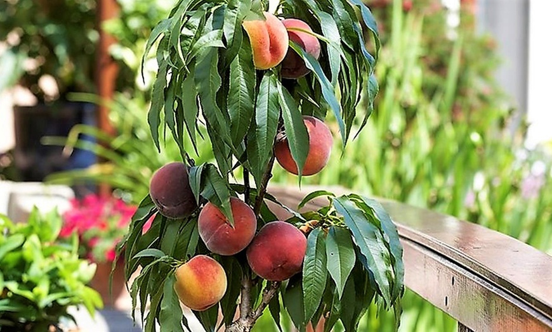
In camera coordinates, the peach located at (277, 251) has a depth of 5 ft.
From the lens, the green leaf located at (209, 102) is about 5 ft away.
The depth of point (325, 258) is 5 ft.
The camera sees point (289, 12) at a depth of 5 ft.
